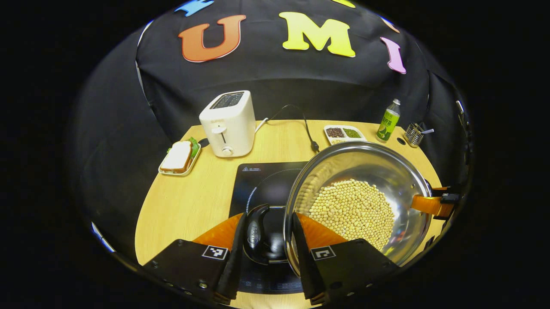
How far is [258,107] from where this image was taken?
565mm

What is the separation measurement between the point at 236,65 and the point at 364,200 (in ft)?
2.058

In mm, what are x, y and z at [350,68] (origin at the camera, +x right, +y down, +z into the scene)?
(343, -451, 418)

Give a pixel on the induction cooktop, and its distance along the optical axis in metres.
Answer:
[262, 189], 0.262 metres

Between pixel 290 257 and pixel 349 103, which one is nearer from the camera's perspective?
pixel 290 257

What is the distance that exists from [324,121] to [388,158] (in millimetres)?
408

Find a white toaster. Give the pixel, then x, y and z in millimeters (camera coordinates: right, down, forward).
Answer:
(228, 123), at (-107, -90, 306)

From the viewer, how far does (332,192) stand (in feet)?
0.645

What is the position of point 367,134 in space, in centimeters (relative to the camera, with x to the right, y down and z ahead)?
(38.2, -10.7, 46.2)

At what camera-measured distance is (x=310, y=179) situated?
174 millimetres

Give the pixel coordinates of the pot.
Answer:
(356, 201)

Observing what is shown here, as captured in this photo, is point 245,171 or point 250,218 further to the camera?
point 245,171

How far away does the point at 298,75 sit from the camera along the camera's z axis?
465 mm

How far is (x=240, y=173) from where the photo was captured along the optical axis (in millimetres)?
295

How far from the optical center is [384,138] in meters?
0.401

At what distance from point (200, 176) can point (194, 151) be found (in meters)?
0.102

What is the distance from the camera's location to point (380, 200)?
0.176m

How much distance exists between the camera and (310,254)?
61mm

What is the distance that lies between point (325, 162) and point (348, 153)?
1.75 inches

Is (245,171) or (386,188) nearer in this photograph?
(386,188)

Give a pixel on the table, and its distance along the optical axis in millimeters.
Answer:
(184, 205), 273 millimeters
